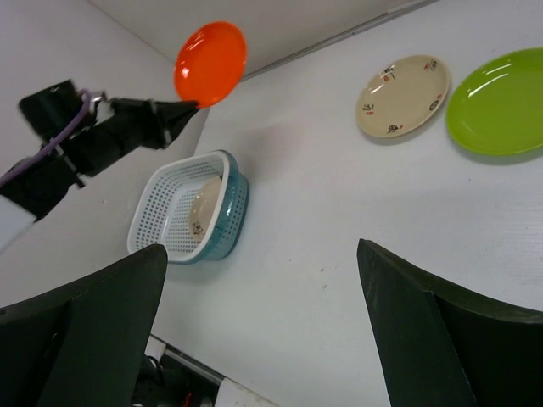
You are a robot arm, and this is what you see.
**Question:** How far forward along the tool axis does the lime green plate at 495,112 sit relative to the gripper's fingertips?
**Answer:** Estimated 27.9 centimetres.

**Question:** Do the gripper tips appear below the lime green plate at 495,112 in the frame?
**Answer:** Yes.

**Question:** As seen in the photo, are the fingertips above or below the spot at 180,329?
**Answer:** In the photo, the fingertips are above the spot at 180,329.

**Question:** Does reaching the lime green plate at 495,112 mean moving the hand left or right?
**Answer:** Right!

